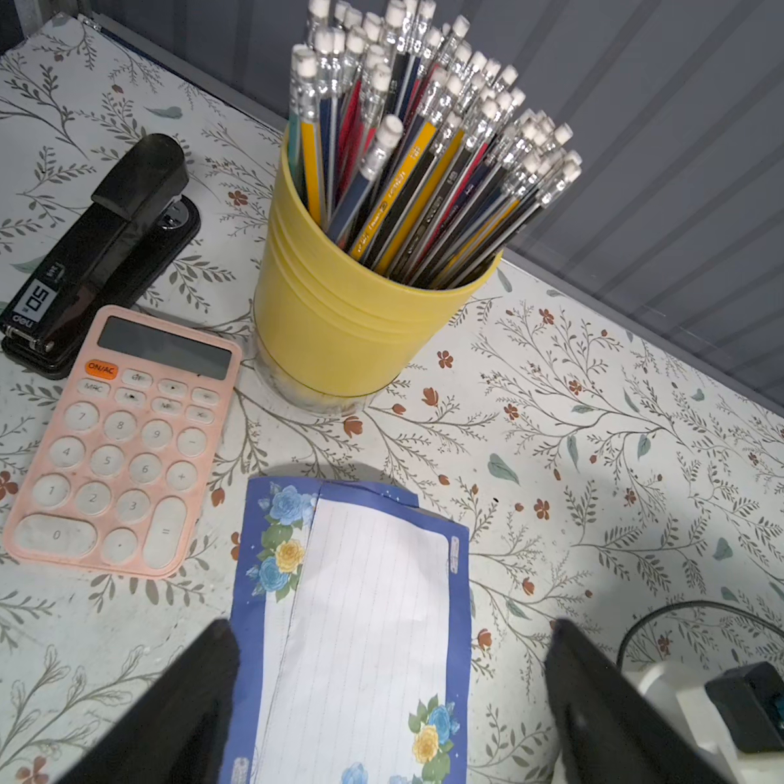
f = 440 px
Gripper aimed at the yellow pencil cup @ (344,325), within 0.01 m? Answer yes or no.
no

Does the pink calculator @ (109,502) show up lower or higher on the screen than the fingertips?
higher

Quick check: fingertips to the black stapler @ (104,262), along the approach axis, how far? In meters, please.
0.196 m

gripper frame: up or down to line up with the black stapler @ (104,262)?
up

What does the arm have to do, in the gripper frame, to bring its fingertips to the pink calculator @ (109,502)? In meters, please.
left 0.150 m / down 0.068 m / forward 0.123 m

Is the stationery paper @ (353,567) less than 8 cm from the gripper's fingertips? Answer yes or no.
no

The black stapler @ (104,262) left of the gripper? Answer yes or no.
yes

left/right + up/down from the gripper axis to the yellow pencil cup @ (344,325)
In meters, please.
left 0.021 m / up 0.021 m

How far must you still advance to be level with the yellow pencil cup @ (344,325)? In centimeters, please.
13.5 cm

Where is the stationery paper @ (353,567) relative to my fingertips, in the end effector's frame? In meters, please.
left 0.023 m / down 0.128 m / forward 0.136 m

